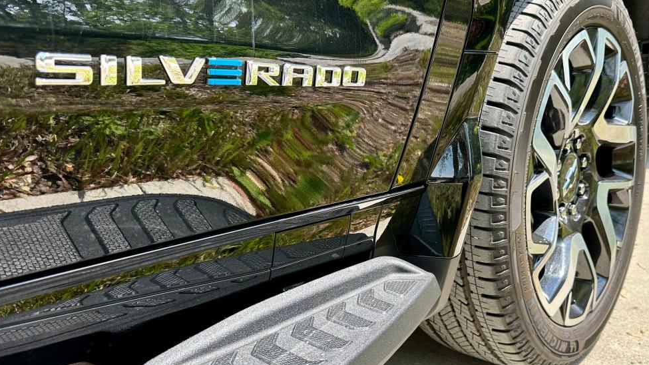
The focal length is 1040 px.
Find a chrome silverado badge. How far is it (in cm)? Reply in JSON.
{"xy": [190, 76], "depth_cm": 178.6}
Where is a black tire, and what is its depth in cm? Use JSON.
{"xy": [497, 214], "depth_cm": 239.0}
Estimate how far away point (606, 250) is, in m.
2.905
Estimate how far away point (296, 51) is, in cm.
192.1
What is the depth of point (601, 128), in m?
2.811
